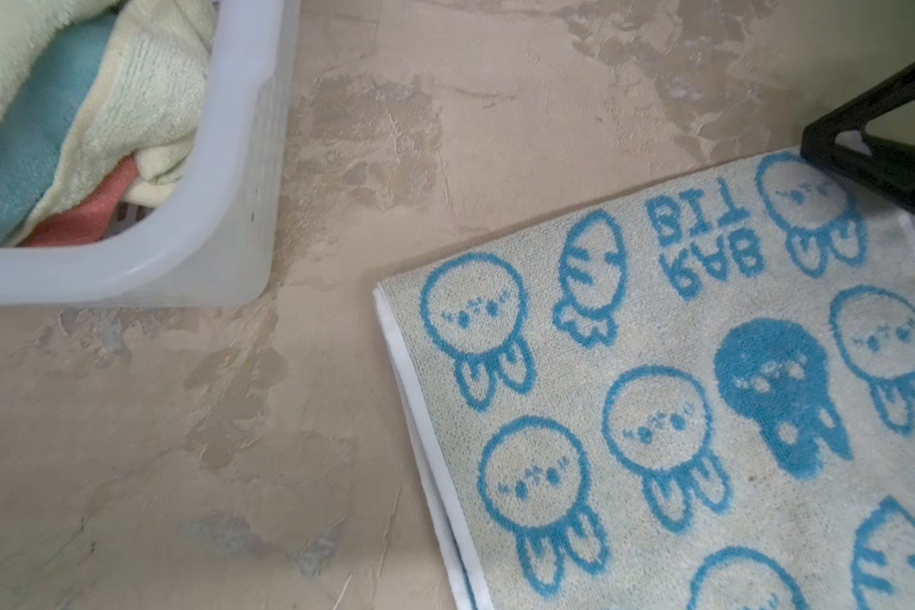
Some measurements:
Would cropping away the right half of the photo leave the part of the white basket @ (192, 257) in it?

yes

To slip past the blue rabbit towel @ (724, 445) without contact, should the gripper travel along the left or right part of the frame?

left

